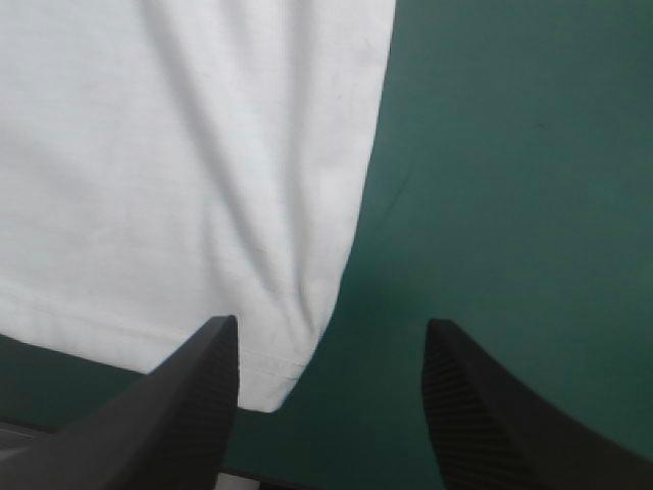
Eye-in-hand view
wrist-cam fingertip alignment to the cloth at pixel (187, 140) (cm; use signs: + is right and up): (-6.3, 2.8)
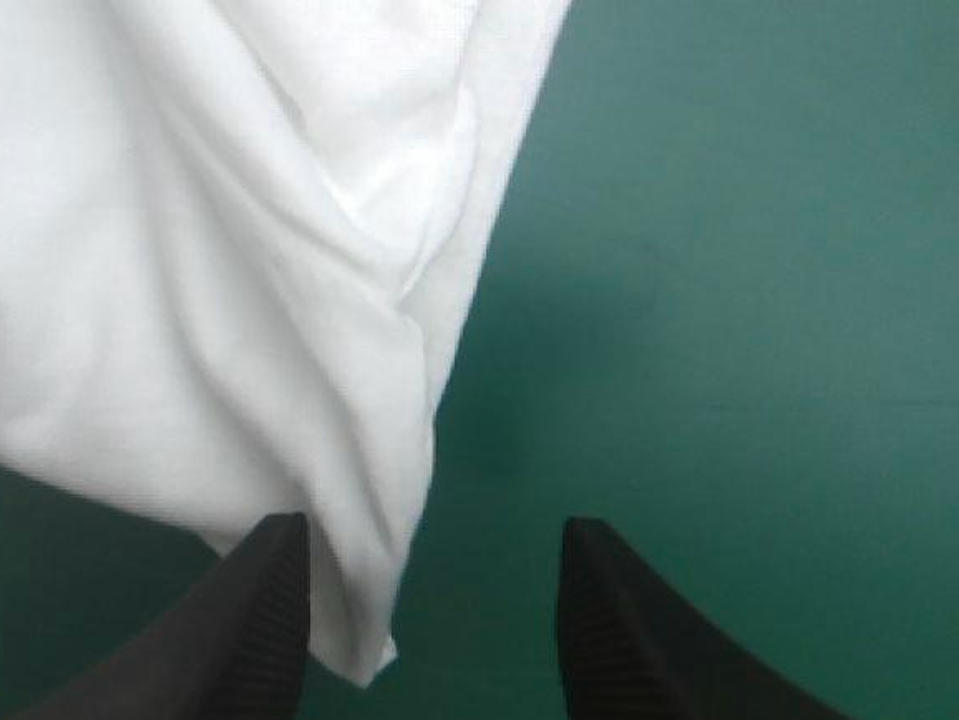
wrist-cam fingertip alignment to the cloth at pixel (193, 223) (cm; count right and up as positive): (-3.7, 4.8)
